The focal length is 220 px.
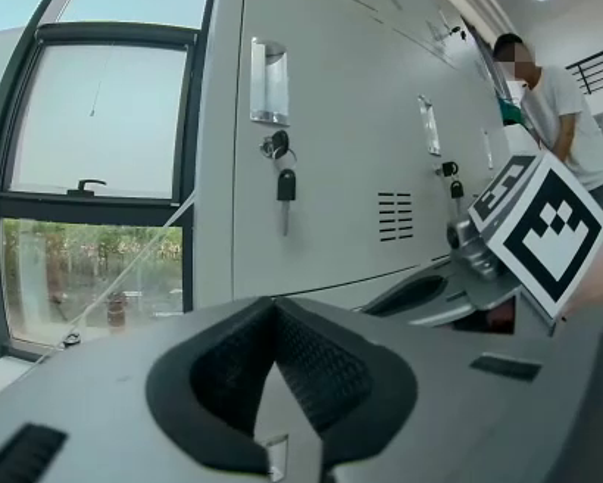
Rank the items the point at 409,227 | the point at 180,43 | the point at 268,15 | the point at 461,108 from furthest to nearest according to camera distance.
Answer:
the point at 180,43, the point at 461,108, the point at 409,227, the point at 268,15

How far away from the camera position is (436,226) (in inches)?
12.89

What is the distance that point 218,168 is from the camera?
173mm

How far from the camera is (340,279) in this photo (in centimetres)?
24.3

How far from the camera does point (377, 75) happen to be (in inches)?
10.22

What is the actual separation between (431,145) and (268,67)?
28.8 cm

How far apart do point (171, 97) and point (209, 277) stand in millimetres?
909

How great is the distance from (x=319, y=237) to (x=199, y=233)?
115 mm

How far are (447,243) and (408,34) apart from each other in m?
0.408

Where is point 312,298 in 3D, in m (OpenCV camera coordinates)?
(0.011, 0.057, 0.228)

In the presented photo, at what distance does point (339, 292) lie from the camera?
0.243 meters

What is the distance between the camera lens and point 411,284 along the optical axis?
0.635 feet

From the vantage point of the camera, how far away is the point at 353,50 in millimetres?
238

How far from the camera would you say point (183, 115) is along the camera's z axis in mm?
707

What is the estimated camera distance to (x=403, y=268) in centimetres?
29.2

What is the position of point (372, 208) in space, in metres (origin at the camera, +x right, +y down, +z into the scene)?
(0.085, -0.037, 0.259)

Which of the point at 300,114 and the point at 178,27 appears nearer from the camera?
the point at 300,114

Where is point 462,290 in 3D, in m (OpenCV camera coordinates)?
(0.109, 0.038, 0.142)

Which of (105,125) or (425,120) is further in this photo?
(105,125)

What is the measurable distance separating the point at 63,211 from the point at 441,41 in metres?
1.346

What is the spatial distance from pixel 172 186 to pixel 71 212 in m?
0.422

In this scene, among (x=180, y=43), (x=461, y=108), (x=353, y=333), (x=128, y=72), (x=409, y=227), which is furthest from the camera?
(x=180, y=43)

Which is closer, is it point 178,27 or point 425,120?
point 425,120
